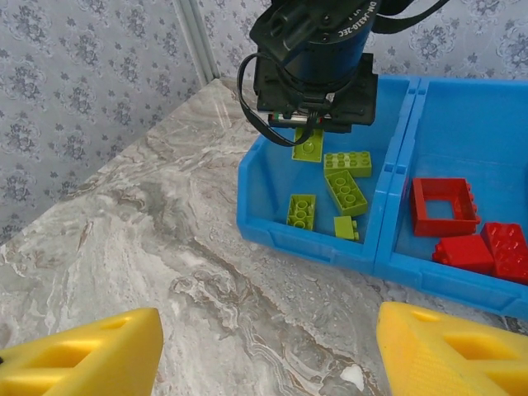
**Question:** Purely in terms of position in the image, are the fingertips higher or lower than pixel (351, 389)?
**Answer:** In the image, the fingertips appear higher than pixel (351, 389).

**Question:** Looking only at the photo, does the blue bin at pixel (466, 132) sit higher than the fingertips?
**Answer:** Yes.

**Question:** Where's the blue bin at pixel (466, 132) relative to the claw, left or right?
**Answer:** Right, that's it.

